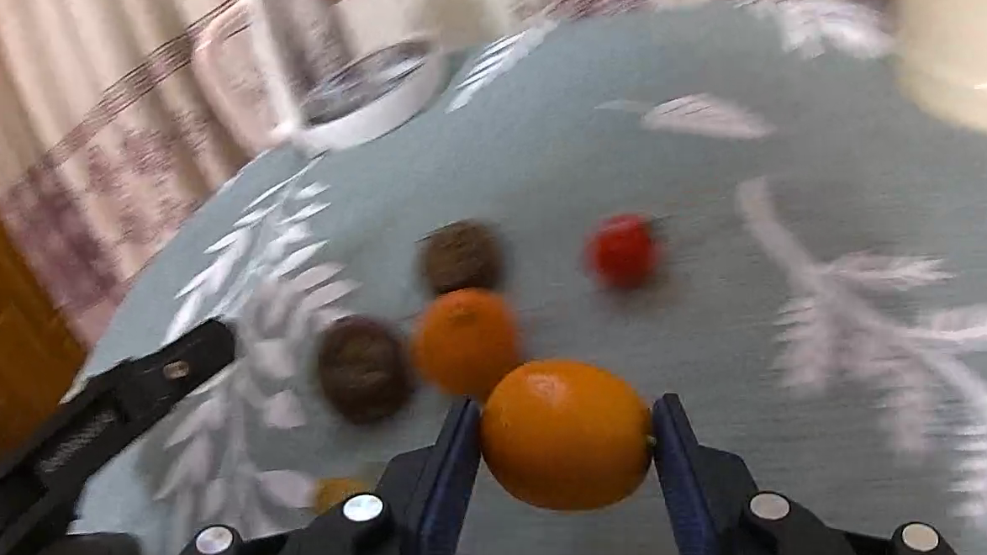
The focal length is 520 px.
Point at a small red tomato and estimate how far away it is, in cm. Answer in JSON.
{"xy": [624, 251], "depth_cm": 19.7}
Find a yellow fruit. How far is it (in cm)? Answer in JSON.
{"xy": [563, 425], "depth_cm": 10.6}
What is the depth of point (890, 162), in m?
0.215
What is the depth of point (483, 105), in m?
0.373
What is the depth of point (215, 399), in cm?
22.5
